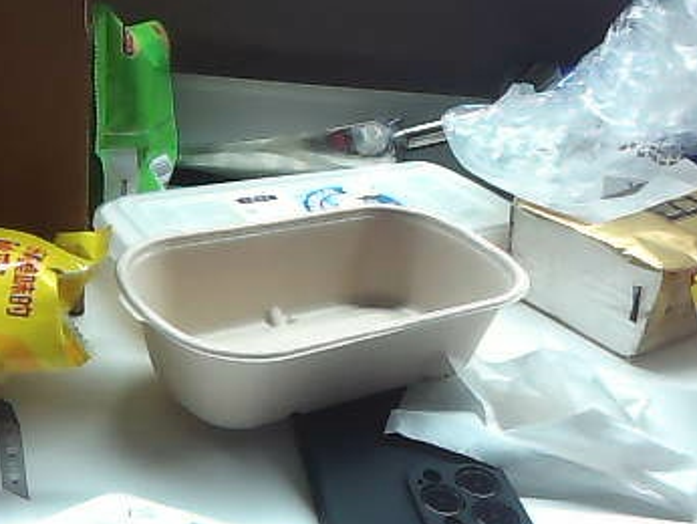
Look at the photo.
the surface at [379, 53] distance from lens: 73.0 cm.
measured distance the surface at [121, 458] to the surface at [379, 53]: 45.3 cm.
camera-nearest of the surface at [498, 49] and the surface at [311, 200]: The surface at [311, 200].
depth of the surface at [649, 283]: 48.1 cm.
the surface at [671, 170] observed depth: 57.8 cm.
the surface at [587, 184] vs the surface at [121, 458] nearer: The surface at [121, 458].
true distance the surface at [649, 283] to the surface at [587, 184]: 9.5 cm.
